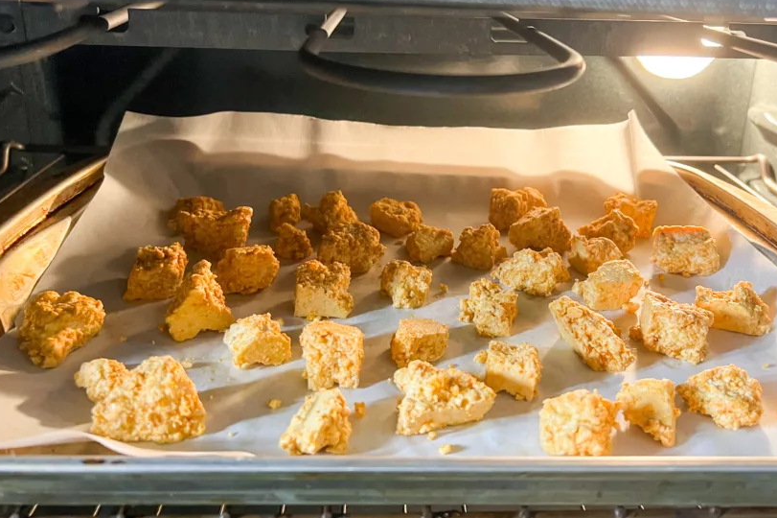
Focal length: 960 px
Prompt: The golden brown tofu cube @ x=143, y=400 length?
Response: 54 millimetres

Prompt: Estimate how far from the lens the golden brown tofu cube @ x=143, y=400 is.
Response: 390 millimetres

